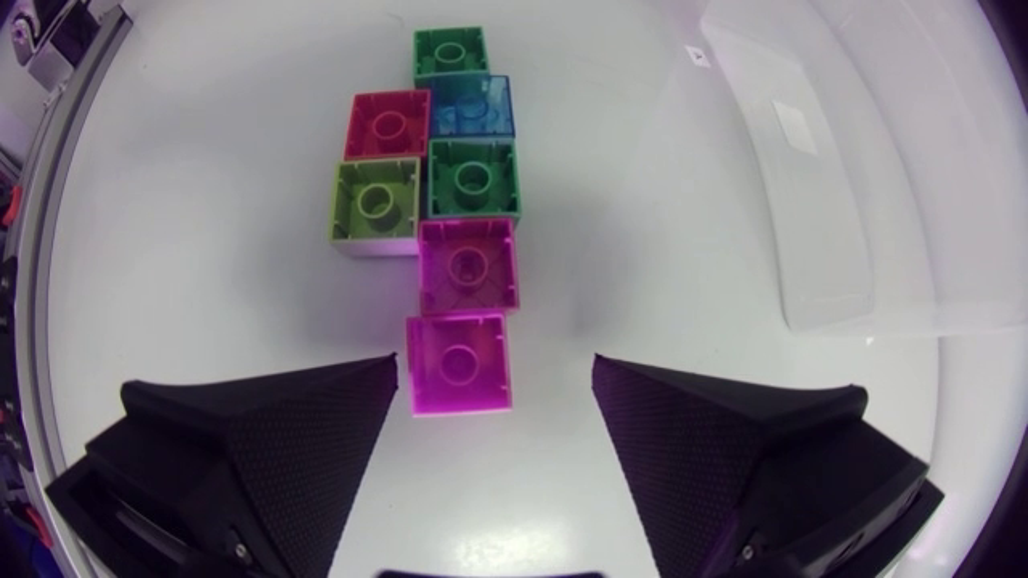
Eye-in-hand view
The camera is separated from the magenta brick at (458, 342) by 5 inches.
The green brick at (473, 166) sits 5 inches from the camera.
